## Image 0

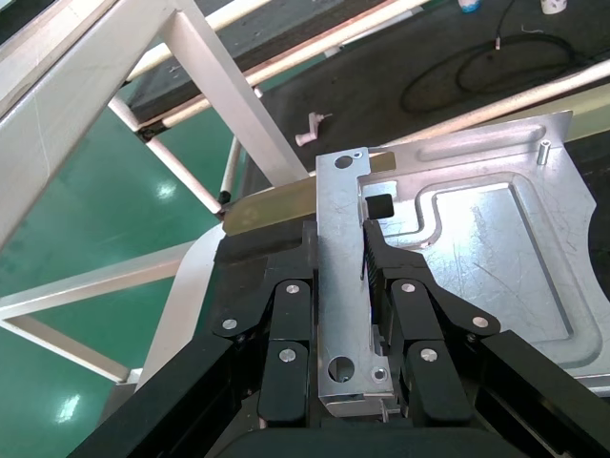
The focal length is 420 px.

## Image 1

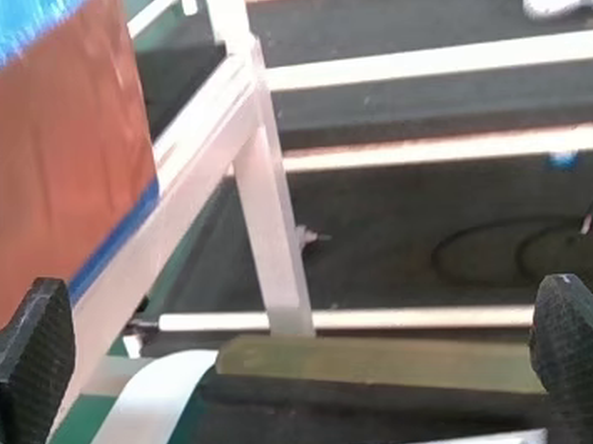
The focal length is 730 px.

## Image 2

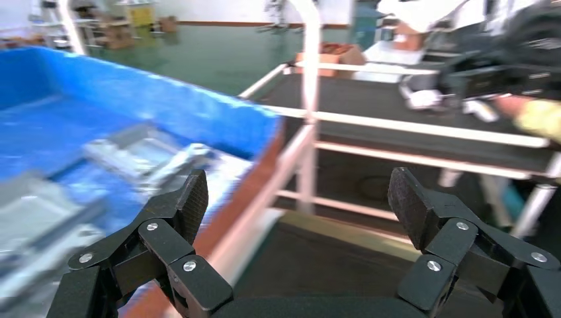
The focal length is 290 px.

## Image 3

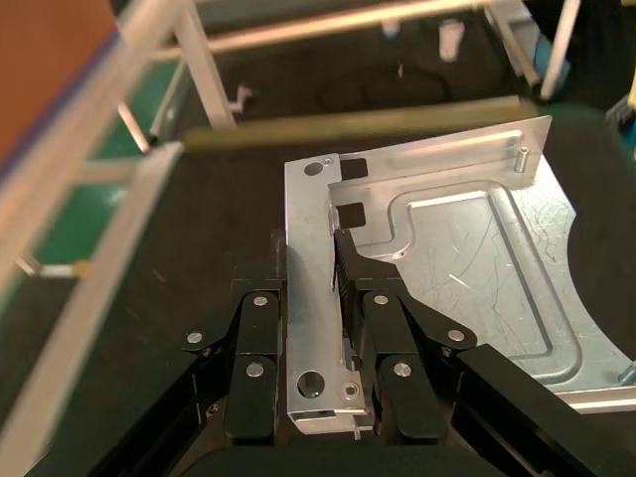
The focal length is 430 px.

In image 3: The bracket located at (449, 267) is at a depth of 20 centimetres.
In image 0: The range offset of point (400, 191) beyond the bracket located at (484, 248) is 3 centimetres.
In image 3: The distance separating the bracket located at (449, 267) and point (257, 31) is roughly 91 centimetres.
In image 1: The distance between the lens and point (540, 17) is 113 centimetres.
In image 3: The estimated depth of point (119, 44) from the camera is 38 centimetres.
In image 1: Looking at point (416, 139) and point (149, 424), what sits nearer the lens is point (149, 424).
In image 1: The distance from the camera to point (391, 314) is 112 centimetres.
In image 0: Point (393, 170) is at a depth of 22 centimetres.
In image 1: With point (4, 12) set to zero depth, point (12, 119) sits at -9 centimetres.
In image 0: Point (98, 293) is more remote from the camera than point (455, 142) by 44 centimetres.
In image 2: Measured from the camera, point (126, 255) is 10 centimetres away.
